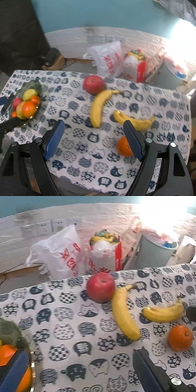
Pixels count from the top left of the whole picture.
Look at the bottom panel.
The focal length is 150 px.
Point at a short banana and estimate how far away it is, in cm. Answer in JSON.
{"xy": [163, 313], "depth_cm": 32.9}
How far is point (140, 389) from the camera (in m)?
0.26
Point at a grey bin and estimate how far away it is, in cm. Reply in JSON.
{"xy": [156, 251], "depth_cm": 72.8}
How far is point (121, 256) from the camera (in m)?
0.78
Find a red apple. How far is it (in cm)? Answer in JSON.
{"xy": [100, 290], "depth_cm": 32.5}
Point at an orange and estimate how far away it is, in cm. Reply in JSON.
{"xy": [180, 337], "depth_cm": 27.4}
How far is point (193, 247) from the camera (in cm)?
78.5
